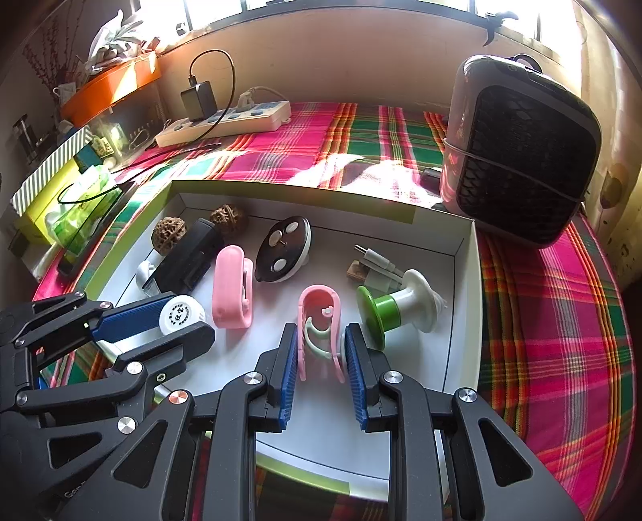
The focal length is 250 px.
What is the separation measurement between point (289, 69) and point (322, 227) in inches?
15.46

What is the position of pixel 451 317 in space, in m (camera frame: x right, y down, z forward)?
(0.076, 0.028, 0.126)

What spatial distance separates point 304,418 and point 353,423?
24mm

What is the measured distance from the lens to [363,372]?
0.081m

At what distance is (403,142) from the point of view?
0.846ft

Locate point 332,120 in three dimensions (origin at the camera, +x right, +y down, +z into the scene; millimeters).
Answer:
(18, -213, 309)

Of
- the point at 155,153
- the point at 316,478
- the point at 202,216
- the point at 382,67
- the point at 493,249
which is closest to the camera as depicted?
the point at 316,478

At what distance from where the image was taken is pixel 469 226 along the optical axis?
0.412 ft

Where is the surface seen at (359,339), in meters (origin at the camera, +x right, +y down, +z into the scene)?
(0.017, 0.031, 0.103)

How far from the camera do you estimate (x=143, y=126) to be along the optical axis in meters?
0.385

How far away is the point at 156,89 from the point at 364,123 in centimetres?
49.5

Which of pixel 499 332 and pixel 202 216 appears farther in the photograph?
pixel 202 216

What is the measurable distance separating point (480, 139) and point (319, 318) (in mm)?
144

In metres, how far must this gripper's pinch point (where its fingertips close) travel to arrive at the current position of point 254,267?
0.065

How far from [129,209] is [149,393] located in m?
0.267

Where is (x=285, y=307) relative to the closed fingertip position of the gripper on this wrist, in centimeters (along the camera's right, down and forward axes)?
(-2.1, -1.4, 1.3)

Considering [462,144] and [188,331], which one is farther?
[462,144]

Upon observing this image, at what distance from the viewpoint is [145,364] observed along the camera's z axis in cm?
8.1

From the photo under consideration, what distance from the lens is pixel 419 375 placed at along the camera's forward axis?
0.366ft

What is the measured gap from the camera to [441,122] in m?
0.301

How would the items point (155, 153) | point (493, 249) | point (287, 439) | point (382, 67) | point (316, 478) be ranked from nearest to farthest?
point (316, 478) < point (287, 439) < point (493, 249) < point (382, 67) < point (155, 153)

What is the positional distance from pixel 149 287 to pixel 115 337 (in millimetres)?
40

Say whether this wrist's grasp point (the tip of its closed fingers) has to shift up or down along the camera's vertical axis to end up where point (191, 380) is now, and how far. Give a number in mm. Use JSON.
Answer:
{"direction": "down", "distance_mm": 28}

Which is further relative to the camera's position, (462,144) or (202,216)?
(202,216)

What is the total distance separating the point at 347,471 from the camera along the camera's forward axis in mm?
88

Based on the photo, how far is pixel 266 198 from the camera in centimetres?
16.7

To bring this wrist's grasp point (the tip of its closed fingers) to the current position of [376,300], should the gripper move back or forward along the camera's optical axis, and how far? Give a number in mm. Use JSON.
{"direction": "back", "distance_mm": 18}
